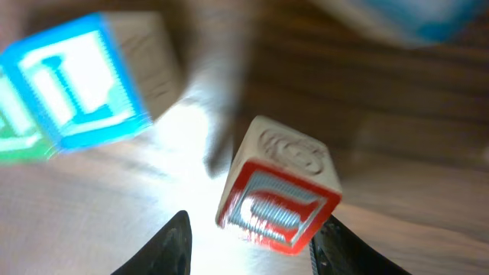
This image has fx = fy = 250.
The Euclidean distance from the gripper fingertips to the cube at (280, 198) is 3 cm.
